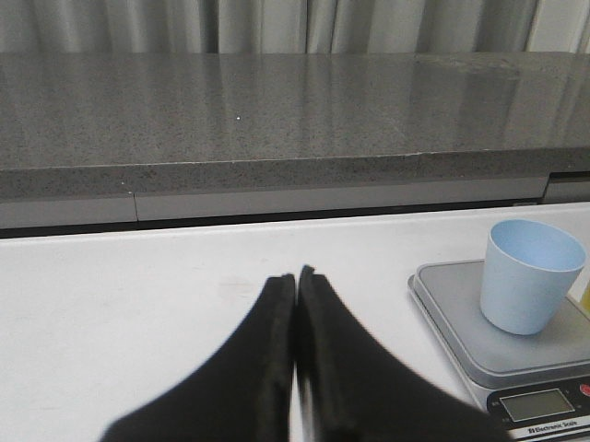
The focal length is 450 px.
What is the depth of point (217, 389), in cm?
6.8
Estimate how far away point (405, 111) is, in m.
0.745
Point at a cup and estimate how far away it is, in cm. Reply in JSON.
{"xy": [548, 252], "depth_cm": 40.4}
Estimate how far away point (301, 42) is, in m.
1.115
